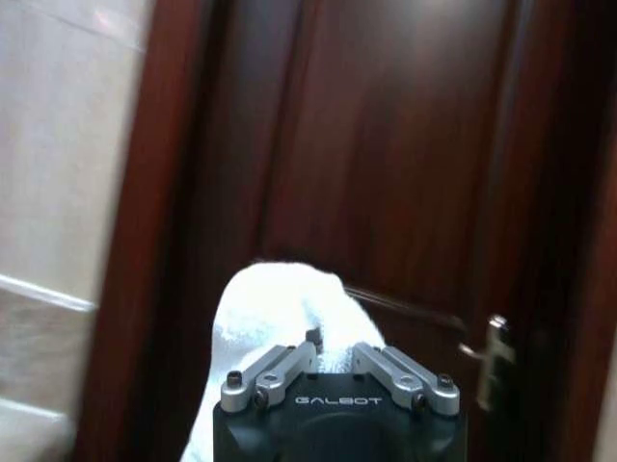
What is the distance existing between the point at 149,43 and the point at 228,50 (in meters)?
0.131

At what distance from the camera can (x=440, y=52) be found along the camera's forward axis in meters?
0.627

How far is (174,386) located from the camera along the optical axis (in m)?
0.555

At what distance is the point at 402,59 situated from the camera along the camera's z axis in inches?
24.59

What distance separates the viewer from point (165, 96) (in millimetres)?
498

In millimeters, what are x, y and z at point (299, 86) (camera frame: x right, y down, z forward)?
(-25, -217, 617)

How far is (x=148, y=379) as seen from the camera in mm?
514

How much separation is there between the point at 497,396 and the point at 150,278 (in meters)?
0.655

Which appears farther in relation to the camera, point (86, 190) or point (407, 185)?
point (407, 185)

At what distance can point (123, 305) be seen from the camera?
0.487m

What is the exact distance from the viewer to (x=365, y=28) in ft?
2.046

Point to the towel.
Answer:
(280,313)

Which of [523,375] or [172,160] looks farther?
[523,375]

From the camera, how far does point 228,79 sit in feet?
1.906

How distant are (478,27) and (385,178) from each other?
29.9 centimetres

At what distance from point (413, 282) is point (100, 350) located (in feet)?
1.795

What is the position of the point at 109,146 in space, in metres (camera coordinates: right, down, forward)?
(-0.338, -0.108, 0.521)
